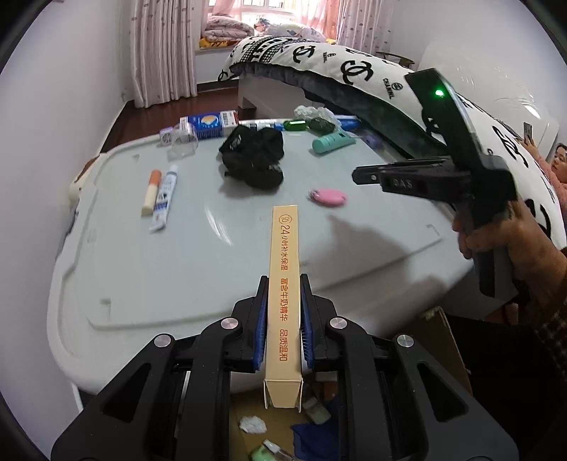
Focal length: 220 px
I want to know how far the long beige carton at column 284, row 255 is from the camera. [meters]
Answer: around 0.107 meters
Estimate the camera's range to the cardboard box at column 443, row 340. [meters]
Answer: around 0.231 meters
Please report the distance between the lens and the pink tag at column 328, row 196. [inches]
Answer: around 11.6 inches
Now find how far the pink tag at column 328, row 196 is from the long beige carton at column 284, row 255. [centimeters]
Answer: around 20.6 centimeters
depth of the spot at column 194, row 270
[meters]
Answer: around 0.209 meters
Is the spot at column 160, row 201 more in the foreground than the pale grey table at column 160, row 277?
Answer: no
